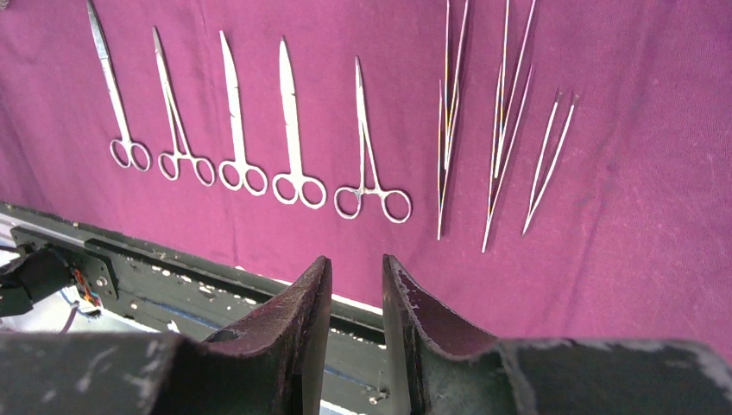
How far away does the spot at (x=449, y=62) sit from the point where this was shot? 23.5 cm
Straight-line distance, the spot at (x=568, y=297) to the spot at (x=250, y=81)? 29.5 cm
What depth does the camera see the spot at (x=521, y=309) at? 29.2 cm
